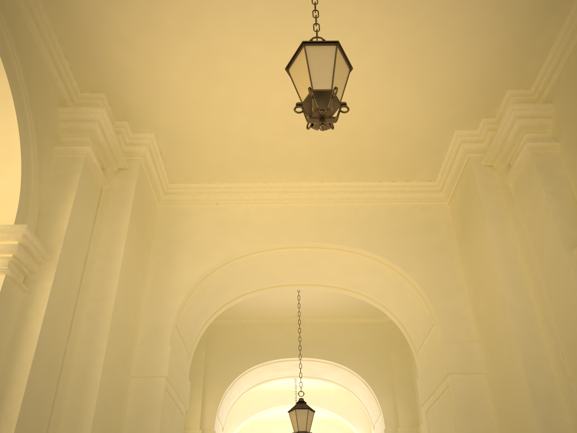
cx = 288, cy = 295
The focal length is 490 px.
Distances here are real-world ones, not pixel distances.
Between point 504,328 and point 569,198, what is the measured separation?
5.18ft

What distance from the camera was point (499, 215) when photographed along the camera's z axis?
6.22m

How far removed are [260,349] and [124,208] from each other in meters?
5.69

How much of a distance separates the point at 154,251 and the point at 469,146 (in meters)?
4.63

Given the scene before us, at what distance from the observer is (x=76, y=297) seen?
5.40 metres

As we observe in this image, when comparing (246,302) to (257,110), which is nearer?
(257,110)

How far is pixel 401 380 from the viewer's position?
10.8 meters

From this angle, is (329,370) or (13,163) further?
(329,370)

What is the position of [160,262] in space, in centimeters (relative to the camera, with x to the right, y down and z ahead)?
(-183, -47, 708)

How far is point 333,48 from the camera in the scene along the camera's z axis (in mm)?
3496

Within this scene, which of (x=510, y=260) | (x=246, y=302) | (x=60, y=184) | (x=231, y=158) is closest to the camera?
(x=60, y=184)

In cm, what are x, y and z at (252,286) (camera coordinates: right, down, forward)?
(-60, -14, 811)

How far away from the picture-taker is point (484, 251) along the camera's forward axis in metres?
6.25

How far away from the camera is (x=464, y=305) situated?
674 cm

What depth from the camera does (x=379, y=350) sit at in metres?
11.3

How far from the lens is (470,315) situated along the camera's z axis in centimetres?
666

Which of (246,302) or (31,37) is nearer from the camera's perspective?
(31,37)

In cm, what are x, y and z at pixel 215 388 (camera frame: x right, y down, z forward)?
(-160, 204, 1083)

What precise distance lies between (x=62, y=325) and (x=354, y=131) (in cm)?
439

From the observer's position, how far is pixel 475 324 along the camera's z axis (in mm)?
6566

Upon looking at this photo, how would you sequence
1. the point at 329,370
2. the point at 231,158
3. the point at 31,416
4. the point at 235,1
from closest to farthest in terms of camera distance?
the point at 31,416
the point at 235,1
the point at 231,158
the point at 329,370

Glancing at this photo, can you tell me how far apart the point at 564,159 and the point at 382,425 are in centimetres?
681

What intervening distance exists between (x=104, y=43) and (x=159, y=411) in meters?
4.29
